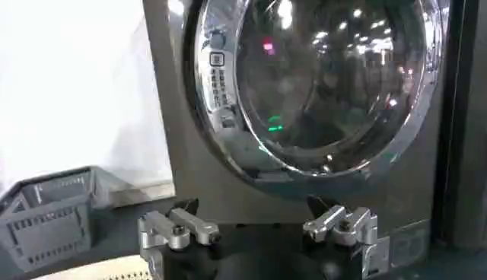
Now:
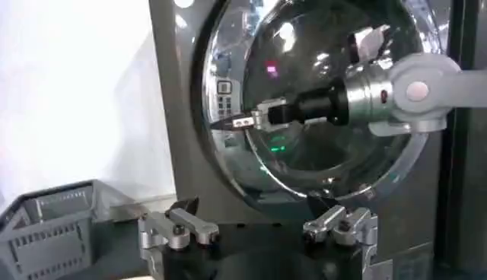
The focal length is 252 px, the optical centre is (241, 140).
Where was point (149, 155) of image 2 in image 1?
[146, 140]
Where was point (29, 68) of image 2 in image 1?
[20, 52]
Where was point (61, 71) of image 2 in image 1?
[53, 55]
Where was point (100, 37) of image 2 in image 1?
[92, 19]
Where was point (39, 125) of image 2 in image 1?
[34, 110]
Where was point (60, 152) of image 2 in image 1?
[56, 138]
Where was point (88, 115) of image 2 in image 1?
[83, 100]
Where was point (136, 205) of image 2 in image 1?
[135, 190]
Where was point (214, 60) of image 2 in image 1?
[206, 32]
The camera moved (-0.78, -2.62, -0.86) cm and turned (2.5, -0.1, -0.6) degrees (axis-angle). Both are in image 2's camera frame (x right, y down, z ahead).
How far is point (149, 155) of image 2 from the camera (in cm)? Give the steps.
Match in image 1: (146, 140)
Lens distortion: small
With the camera's turn undone = (146, 140) rotated by (-2.5, 0.1, 0.6) degrees = (146, 150)
Shift in y = 150 − 155 = -5 px, too small to triangulate
Depth ≈ 133.8 cm
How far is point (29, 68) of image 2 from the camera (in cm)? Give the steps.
Match in image 1: (20, 52)
Lens distortion: small
With the camera's turn undone = (20, 52) rotated by (-2.5, 0.1, 0.6) degrees = (25, 62)
Shift in y = 62 − 68 = -6 px, too small to triangulate
Depth ≈ 110.9 cm
